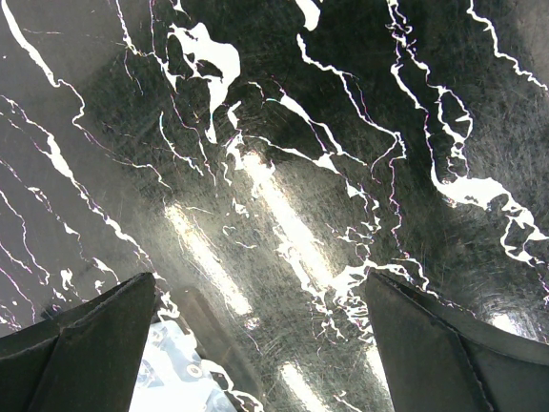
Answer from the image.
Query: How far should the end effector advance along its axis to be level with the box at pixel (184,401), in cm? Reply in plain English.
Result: Counting only the direction the gripper points, the box at pixel (184,401) is ahead of the jaw tips by 1.4 cm.
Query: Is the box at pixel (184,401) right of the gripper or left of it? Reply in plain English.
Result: Relative to the end effector, the box at pixel (184,401) falls on the left.
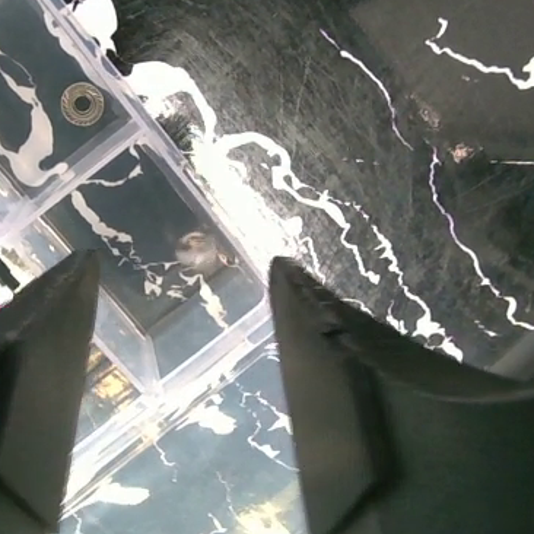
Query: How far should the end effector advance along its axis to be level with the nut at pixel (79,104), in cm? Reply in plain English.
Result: Counting only the direction the gripper points, the nut at pixel (79,104) is ahead of the jaw tips by 6.0 cm.
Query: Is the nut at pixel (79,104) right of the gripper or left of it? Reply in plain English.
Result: Relative to the end effector, the nut at pixel (79,104) falls on the left.
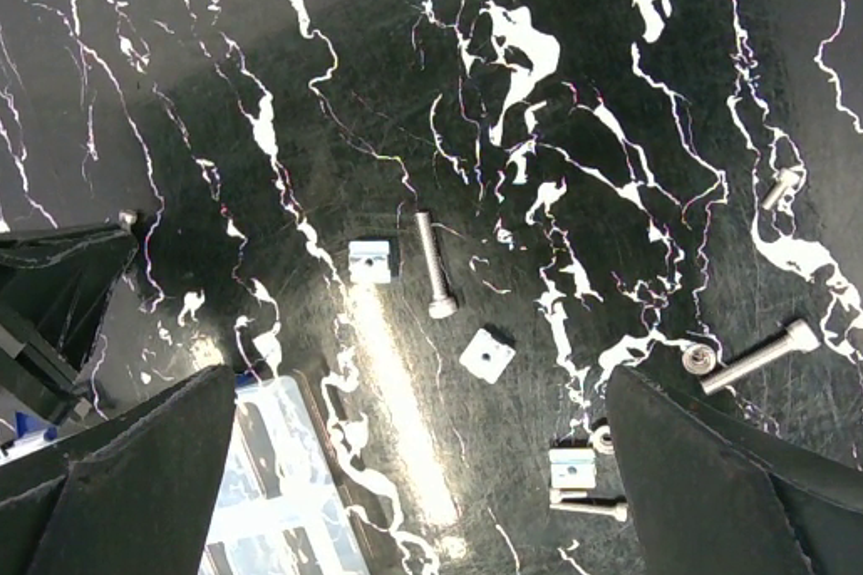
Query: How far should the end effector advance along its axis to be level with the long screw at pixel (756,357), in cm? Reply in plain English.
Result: Counting only the direction the gripper points, the long screw at pixel (756,357) is ahead of the jaw tips by 7.4 cm.
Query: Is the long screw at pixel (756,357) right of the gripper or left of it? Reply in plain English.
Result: Relative to the end effector, the long screw at pixel (756,357) falls on the right.
